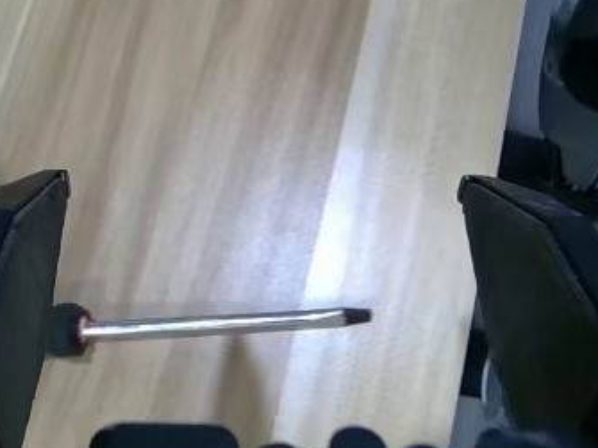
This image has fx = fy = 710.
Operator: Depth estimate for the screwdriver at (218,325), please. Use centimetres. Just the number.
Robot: 23.7
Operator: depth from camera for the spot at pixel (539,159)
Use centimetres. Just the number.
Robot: 74.9
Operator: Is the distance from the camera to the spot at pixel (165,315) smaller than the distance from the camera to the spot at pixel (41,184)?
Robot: No
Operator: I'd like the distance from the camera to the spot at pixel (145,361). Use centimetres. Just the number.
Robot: 23.9
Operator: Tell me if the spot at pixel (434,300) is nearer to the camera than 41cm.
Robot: Yes
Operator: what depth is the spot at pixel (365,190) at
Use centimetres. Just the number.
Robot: 24.3
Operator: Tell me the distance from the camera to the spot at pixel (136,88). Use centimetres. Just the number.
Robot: 26.0
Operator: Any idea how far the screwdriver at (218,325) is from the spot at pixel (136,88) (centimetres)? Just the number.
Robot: 9.5
